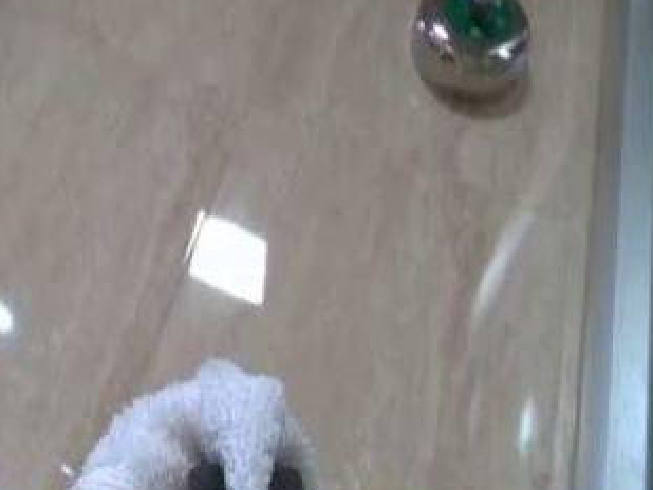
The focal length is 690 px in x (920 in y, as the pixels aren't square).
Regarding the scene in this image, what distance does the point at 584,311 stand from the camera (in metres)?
0.49

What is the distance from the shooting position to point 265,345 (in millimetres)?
438

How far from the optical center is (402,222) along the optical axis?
0.50m

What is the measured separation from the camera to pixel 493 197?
1.719 feet

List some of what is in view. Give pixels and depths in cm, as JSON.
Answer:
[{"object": "metal knob", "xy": [472, 32], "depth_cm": 56.6}]

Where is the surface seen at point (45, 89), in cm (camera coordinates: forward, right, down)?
(51.6, -22.4, -9.4)

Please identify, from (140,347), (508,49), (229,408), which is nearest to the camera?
(229,408)

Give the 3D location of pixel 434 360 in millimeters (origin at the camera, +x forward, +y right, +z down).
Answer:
(451, 66, 55)

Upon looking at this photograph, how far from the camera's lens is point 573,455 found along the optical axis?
1.428 feet

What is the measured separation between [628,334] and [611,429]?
51mm

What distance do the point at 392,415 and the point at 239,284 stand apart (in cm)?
11.8

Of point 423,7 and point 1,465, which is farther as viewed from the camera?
point 423,7

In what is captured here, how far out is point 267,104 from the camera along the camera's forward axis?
538 millimetres

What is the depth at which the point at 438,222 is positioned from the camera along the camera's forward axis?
506 millimetres

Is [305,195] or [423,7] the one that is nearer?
[305,195]

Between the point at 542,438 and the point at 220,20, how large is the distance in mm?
349

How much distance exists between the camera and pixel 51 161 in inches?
19.08

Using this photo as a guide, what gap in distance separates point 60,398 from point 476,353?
0.27 meters
